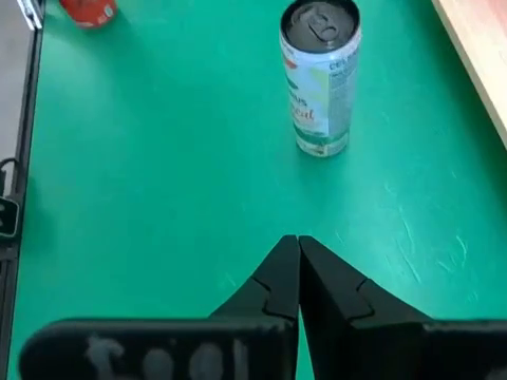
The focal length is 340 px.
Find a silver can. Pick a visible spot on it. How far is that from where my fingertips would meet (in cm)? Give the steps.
Where the fingertips would meet: at (296, 250), depth ≈ 10.9 cm
Silver can: at (319, 21), depth ≈ 23.6 cm
Ahead = object depth - fingertip depth = 23.6 - 10.9 = 12.7 cm
Right of the fingertips ≈ 2.8 cm
Down from the fingertips ≈ -13.6 cm
Straight-line distance = √(ahead² + right² + down²) = √(12.7² + 2.8² + (-13.6)²) = 18.8 cm
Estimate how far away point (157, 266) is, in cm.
35.5
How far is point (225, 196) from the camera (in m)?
0.372
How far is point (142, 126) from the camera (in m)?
0.422
